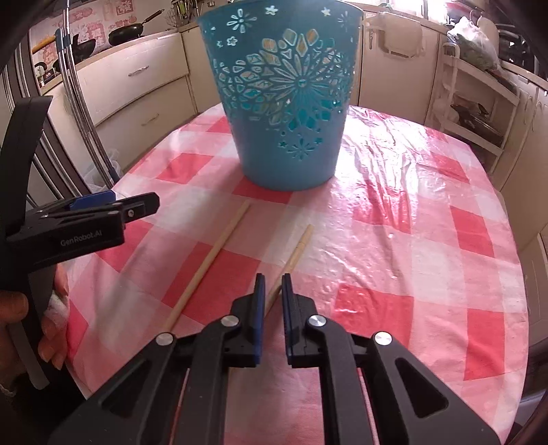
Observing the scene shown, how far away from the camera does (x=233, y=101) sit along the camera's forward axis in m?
0.128

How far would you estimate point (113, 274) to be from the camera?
5.49 inches

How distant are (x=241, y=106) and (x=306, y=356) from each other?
0.487 feet

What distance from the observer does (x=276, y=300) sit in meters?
0.125

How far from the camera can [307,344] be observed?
0.069 meters

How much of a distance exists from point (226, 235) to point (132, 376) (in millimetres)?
122

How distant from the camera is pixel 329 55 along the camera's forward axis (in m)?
0.092

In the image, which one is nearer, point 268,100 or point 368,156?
point 268,100

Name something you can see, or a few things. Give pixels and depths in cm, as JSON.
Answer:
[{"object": "teal cut-out basket", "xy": [284, 113], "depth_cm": 12.3}]

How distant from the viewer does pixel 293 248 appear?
148 millimetres

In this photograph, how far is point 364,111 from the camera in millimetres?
302

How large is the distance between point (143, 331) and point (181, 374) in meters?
0.077

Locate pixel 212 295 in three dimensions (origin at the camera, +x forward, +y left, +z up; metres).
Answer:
(0.129, 0.040, -0.043)

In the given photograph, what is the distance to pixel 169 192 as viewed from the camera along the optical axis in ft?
0.655

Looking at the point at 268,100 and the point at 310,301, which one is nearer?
the point at 310,301

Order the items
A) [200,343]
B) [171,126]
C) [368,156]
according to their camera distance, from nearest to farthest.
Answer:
[200,343]
[368,156]
[171,126]

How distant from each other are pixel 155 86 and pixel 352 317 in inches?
54.78

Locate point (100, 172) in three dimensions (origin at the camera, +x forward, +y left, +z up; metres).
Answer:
(0.448, 0.511, 0.167)
